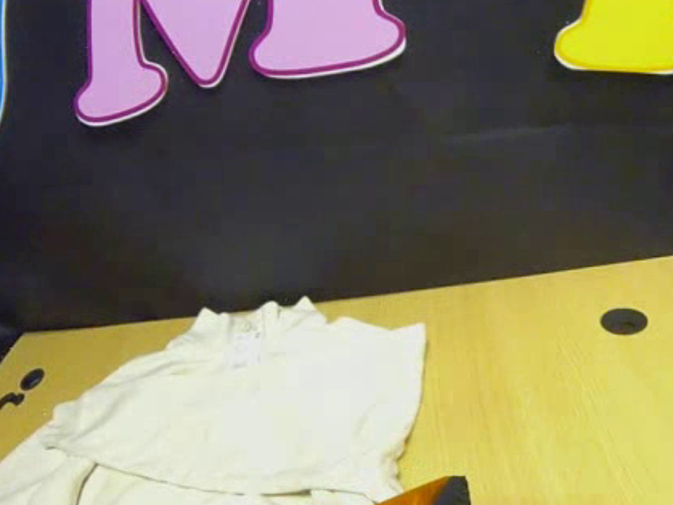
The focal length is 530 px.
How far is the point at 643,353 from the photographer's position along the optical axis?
0.447 metres

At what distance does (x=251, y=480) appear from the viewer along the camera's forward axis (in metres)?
0.414

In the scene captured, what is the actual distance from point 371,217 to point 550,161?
223 mm

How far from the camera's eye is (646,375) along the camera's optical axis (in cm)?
41.5

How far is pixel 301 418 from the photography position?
1.581 feet

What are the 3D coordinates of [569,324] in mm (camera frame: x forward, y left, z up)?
(529, -258, -93)

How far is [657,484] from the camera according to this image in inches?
11.87

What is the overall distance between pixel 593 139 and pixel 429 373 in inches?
13.81

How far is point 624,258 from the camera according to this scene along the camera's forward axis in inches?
24.09

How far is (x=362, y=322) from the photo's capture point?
1.989 feet

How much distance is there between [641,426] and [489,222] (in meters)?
0.332

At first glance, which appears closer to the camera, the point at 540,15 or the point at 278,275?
the point at 540,15

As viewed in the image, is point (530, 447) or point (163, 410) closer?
point (530, 447)

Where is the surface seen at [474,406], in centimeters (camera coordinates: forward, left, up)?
(45.8, -12.3, -16.6)

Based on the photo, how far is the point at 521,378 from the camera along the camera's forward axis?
472 millimetres

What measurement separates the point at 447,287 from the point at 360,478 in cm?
35.9

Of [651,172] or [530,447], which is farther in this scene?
[651,172]
